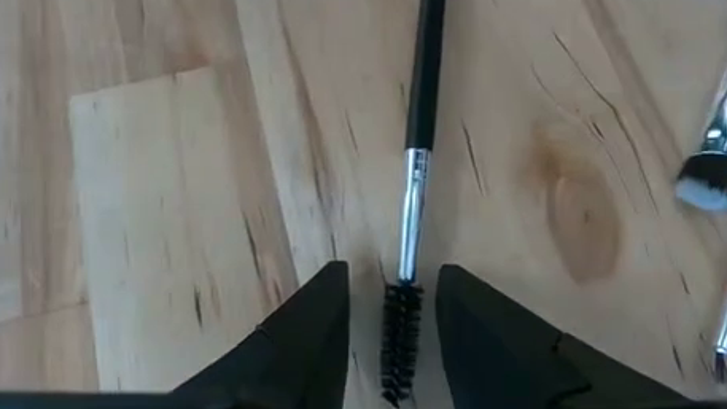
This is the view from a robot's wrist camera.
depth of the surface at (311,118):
12.2 centimeters
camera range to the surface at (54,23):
12.8 centimeters
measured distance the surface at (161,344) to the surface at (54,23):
8.6 centimeters
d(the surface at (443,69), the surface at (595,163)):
4.2 centimeters
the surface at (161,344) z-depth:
10.6 centimeters
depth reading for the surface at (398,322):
10.7 centimeters
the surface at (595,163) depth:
12.1 centimeters
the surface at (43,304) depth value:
10.8 centimeters
